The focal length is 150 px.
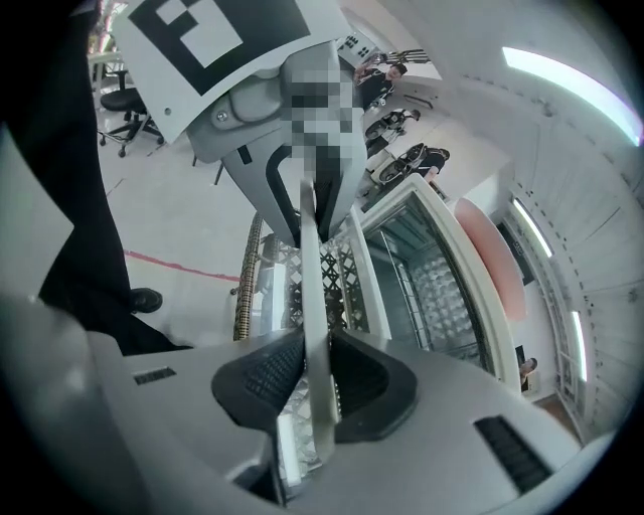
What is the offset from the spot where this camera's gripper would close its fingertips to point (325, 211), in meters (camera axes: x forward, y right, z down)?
(0.027, 0.009, -0.093)

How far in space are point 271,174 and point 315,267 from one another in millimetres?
82

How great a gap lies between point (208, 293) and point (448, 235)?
993 millimetres

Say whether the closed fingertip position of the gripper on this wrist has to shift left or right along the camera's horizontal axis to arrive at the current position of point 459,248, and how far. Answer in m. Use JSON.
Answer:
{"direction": "right", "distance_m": 0.189}

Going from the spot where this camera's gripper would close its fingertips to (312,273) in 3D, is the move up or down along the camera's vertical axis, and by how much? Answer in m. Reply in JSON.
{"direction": "up", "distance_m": 0.038}

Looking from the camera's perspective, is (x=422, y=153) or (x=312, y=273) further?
(x=422, y=153)

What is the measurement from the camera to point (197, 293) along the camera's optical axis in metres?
0.67

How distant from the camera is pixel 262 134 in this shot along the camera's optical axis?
7.7cm

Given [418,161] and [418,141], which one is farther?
[418,141]

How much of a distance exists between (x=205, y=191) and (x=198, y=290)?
784 mm

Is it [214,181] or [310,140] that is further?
[214,181]

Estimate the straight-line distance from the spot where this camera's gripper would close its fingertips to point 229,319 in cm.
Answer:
83.8

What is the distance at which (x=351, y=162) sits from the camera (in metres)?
0.11

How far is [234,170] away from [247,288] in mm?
204

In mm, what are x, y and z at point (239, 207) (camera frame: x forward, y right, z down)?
(1100, -672, -388)

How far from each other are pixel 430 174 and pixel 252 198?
8.237ft

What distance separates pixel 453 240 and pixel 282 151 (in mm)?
229

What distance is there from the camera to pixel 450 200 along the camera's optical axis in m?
2.17

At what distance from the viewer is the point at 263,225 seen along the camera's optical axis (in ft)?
1.08

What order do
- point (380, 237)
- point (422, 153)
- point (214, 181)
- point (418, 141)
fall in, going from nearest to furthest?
point (380, 237), point (214, 181), point (422, 153), point (418, 141)

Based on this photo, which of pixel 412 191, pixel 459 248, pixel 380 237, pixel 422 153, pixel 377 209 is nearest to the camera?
pixel 459 248

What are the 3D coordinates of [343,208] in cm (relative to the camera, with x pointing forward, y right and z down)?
(13.0, 1.8, -4.2)

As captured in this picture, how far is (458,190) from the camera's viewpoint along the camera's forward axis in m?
2.05

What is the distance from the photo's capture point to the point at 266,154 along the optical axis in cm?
8.8

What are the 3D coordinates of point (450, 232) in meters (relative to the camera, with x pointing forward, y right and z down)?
(0.174, 0.178, -0.032)

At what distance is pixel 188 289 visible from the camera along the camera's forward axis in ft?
2.12

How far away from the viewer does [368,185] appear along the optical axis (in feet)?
9.93
